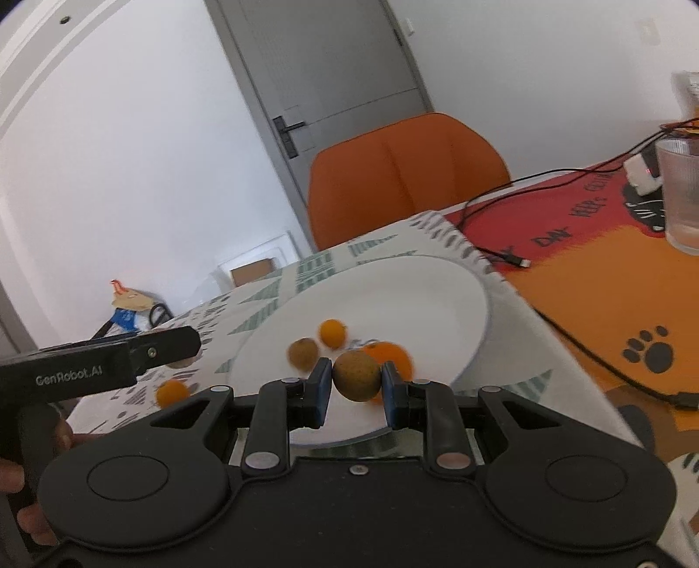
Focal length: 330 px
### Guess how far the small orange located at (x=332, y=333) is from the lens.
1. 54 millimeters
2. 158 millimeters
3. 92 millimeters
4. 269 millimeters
4. 269 millimeters

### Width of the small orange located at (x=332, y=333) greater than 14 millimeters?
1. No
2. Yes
2. Yes

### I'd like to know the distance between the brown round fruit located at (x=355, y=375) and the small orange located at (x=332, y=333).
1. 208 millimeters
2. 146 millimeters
2. 146 millimeters

